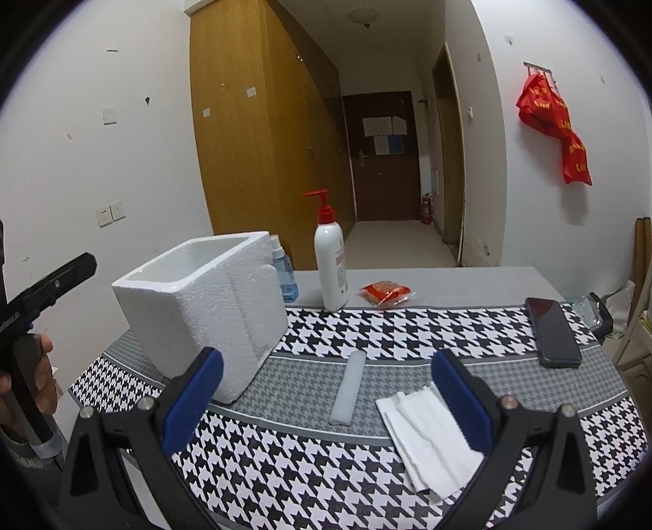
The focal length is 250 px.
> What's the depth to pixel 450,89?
approximately 70.6 inches
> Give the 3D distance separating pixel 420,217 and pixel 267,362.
approximately 146.9 inches
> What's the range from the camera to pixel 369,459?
approximately 7.4 inches
